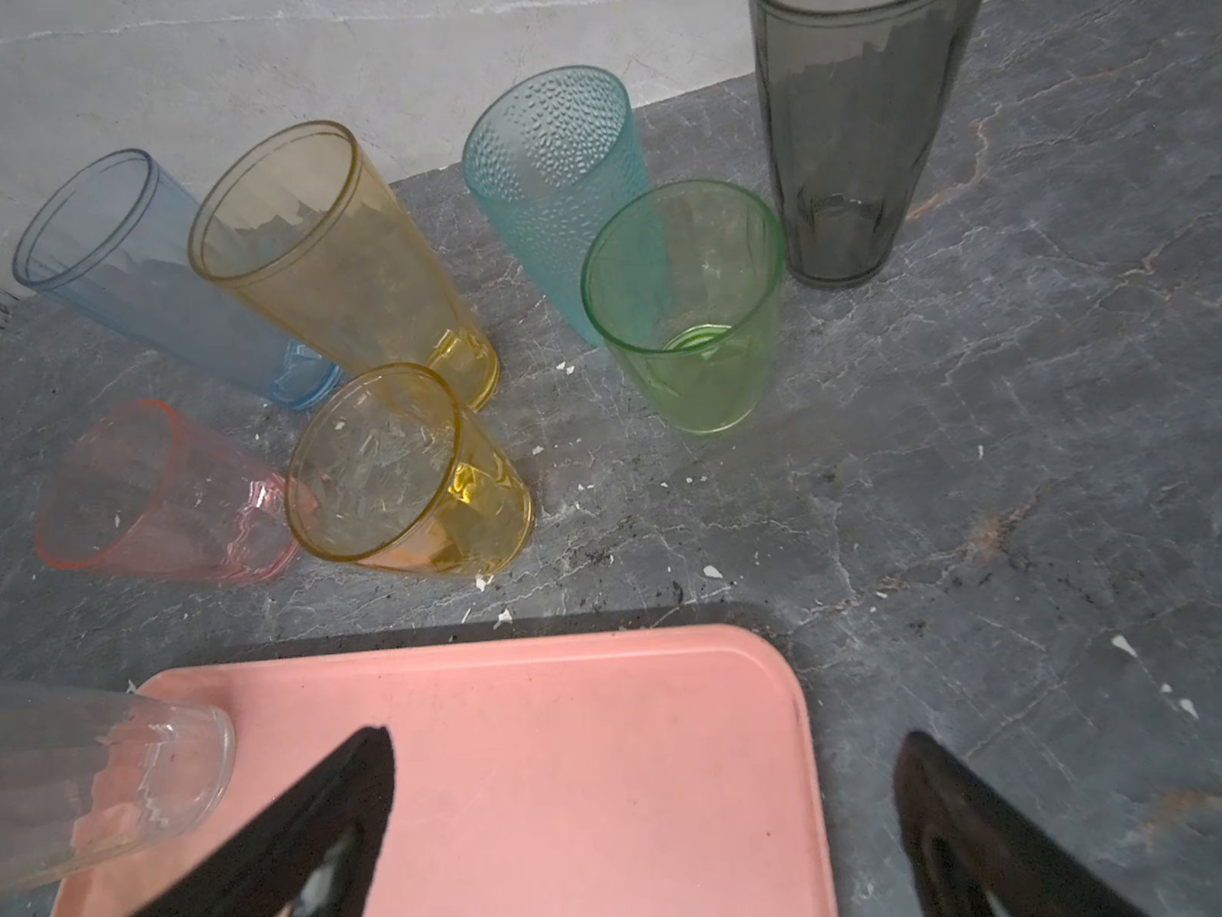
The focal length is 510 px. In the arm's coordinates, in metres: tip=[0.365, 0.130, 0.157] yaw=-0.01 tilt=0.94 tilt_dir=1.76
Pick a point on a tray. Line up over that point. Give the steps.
Tray: pixel (576, 715)
Where the gripper would land: (724, 735)
Error right in the image ≈ -0.068 m
Error up in the image ≈ 0.008 m
Image right, in the arm's axes = (cos(yaw), sin(yaw)) = (cos(-0.01), sin(-0.01)) = (1.000, -0.010)
Image up, in the arm's axes = (-sin(yaw), cos(yaw)) = (0.010, 1.000)
Move = error right * image right + error up * image up = -0.068 * (1.000, -0.010) + 0.008 * (0.010, 1.000) = (-0.068, 0.009) m
Goal = tip + move = (0.365, 0.130) + (-0.068, 0.009) = (0.297, 0.139) m
Length of the move = sqrt((-0.068)^2 + 0.009^2) = 0.069 m
Lined up to begin with (within 0.02 m)? 0.069 >= 0.02, so no
